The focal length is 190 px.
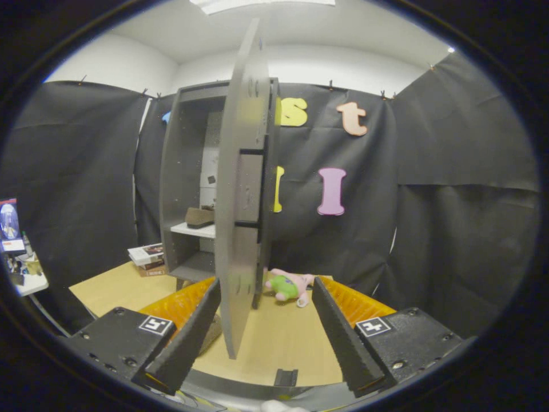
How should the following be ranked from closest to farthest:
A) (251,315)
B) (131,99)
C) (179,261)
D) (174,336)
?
(174,336) < (251,315) < (179,261) < (131,99)

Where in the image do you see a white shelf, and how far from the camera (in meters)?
(195,231), 0.599 meters

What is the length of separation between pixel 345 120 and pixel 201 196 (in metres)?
0.965

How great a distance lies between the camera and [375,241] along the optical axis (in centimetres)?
101.9

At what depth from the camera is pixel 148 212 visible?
3.484 feet

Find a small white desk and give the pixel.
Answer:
(28, 281)

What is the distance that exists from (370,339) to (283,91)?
1.301m

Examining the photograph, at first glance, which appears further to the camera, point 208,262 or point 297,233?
point 297,233

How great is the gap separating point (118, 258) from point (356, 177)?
5.512 ft

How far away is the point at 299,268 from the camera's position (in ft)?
3.617

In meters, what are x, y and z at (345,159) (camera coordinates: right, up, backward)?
(0.414, 0.308, -1.006)

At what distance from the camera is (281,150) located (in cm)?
103.8

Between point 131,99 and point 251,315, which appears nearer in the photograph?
point 251,315

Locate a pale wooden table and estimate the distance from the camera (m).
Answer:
(122, 289), 0.528 m

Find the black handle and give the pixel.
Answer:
(264,187)

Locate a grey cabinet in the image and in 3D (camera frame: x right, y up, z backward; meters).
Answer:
[180,189], at (-0.370, 0.080, -0.673)

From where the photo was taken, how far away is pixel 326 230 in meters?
1.062

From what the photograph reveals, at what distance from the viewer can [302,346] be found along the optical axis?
402mm

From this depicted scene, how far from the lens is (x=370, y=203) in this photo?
1.015 metres

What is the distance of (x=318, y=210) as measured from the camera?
105.3cm

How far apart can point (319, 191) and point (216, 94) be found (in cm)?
77.9

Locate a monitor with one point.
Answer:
[8, 224]

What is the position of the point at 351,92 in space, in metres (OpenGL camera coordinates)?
(0.529, 0.877, -0.954)
